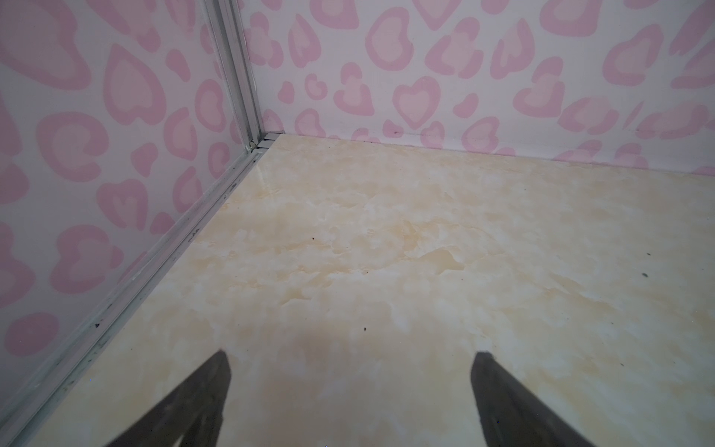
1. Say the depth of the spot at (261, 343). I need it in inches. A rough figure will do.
Approximately 8 in
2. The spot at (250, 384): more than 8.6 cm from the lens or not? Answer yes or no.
Yes
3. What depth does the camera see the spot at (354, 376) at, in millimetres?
Approximately 180 mm
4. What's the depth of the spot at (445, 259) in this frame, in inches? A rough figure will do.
Approximately 10 in
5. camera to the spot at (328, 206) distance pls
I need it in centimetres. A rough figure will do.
Approximately 31 cm
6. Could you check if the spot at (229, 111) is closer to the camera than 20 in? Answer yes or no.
Yes
